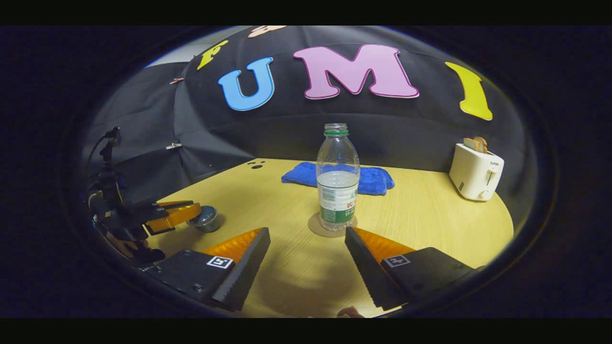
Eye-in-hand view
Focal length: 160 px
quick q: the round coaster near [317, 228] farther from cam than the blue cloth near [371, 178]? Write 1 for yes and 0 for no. 0
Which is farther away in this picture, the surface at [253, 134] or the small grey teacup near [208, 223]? the surface at [253, 134]
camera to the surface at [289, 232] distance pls 0.30 metres
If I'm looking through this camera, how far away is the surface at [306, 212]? 0.36 metres
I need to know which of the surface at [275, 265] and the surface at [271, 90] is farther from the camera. the surface at [271, 90]
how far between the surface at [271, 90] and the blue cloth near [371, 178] 0.56 metres
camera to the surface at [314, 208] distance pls 0.37 metres
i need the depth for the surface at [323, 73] 0.43 metres
